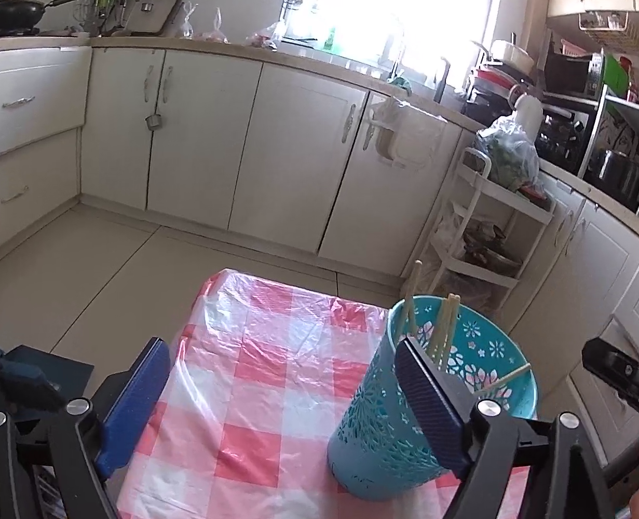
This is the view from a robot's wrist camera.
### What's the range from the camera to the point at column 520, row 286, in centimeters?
About 104.0 centimeters.

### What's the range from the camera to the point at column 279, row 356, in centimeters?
About 34.8 centimeters.

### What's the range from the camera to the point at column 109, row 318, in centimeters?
About 77.5 centimeters.

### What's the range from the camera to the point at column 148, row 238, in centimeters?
About 114.4 centimeters.

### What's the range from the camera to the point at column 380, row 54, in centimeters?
About 138.2 centimeters.

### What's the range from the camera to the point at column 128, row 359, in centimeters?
About 69.8 centimeters.

